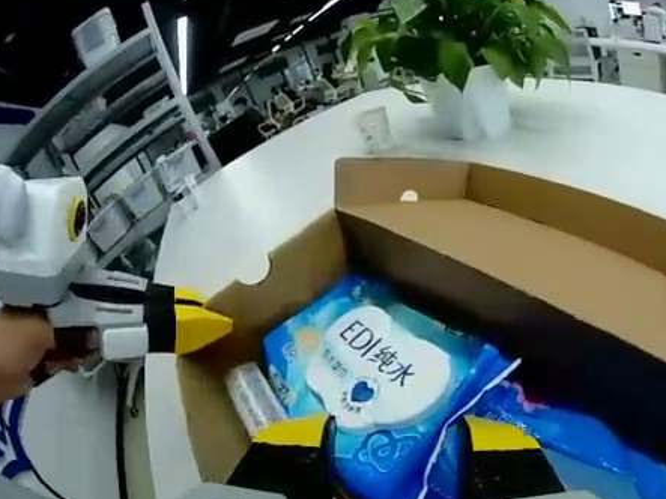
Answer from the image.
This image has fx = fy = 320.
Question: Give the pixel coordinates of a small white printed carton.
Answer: Not in view.

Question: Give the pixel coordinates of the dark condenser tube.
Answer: Can't see any dark condenser tube.

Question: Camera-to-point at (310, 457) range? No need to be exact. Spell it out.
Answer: Eight centimetres.

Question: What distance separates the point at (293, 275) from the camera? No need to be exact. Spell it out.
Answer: Twenty-four centimetres.

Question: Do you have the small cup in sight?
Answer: Yes.

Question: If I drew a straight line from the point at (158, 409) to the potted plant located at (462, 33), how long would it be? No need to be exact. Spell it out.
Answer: Sixty-one centimetres.

